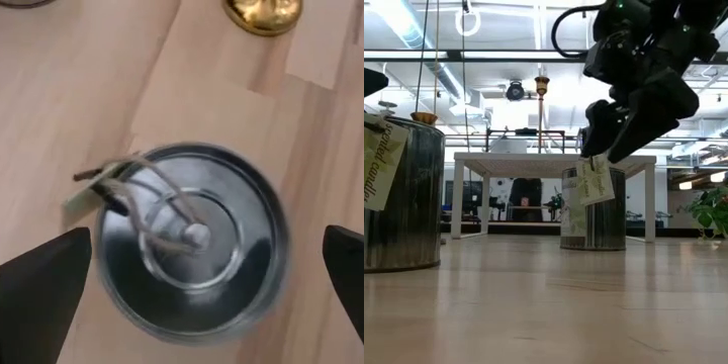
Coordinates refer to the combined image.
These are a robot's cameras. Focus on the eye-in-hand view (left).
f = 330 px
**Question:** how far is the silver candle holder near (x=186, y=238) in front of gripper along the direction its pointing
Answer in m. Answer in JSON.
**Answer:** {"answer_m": 0.015}

